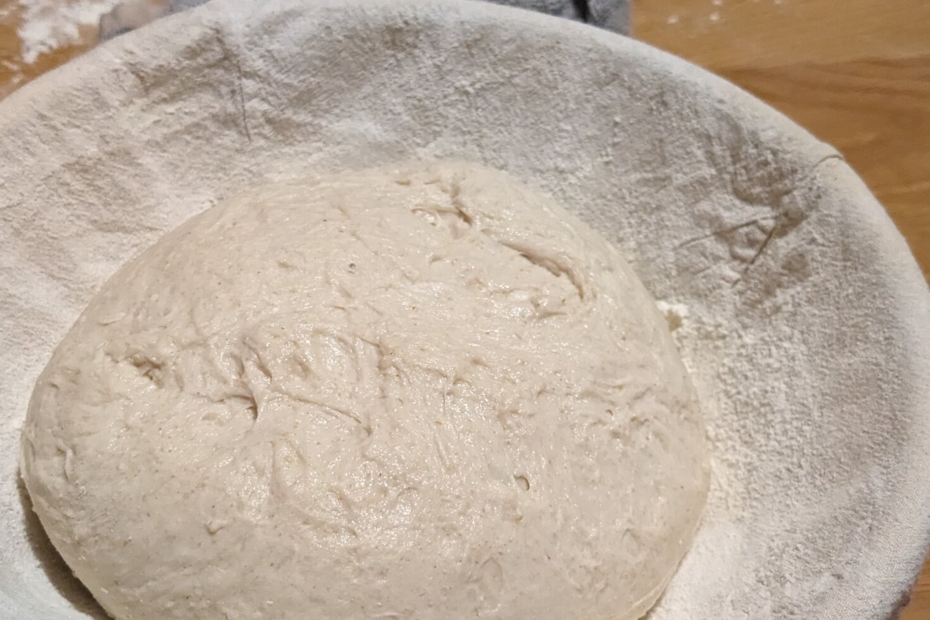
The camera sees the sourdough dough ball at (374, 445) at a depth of 27.1 cm.
